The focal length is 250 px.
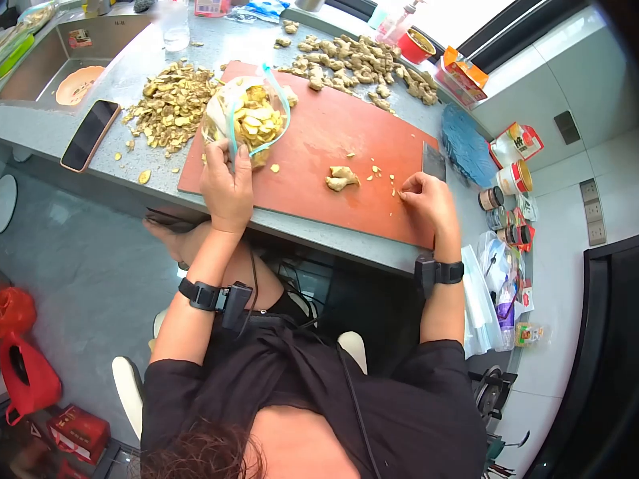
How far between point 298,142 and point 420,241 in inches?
12.08

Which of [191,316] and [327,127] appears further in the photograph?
[327,127]

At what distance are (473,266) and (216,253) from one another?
0.549 meters

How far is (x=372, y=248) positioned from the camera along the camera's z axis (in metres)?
0.435

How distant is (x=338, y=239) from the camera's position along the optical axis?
414mm

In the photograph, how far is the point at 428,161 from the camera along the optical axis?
1.710 ft

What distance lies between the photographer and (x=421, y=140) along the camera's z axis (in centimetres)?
53.0

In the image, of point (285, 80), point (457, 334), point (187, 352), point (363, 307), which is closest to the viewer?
point (187, 352)

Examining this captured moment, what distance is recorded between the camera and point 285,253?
1.168 m

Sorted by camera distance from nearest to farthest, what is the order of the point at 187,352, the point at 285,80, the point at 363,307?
the point at 187,352
the point at 285,80
the point at 363,307

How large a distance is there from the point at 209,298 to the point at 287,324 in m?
0.226

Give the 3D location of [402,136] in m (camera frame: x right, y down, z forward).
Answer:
(0.196, -0.234, 0.509)

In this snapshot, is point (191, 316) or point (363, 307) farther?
point (363, 307)

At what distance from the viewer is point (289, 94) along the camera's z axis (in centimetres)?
38.8

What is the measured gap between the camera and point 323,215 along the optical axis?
1.308 feet

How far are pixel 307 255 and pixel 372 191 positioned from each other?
0.747 meters

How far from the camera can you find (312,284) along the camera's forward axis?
4.204 feet

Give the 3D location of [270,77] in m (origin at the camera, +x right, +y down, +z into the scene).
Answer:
(-0.066, -0.238, 0.296)

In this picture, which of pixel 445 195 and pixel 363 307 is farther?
pixel 363 307

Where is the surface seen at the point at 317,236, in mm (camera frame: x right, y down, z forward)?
(-2, -5, 401)

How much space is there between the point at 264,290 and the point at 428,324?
0.344 m

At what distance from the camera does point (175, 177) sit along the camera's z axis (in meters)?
0.327

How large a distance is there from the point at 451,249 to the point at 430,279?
0.193 ft
